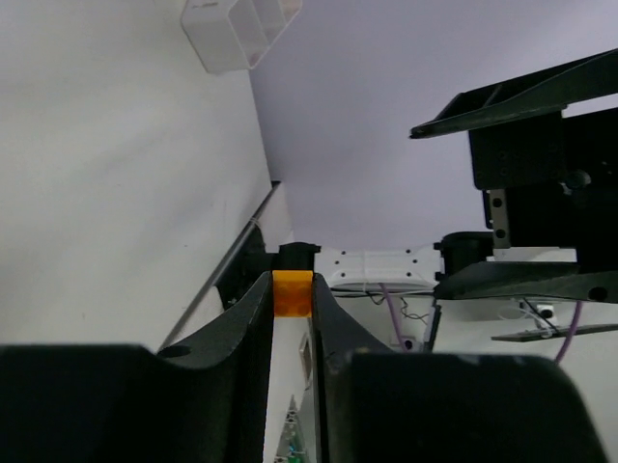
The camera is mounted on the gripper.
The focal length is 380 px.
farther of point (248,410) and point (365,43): point (365,43)
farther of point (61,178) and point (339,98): point (339,98)
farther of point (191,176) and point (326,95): point (326,95)
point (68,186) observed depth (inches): 13.1
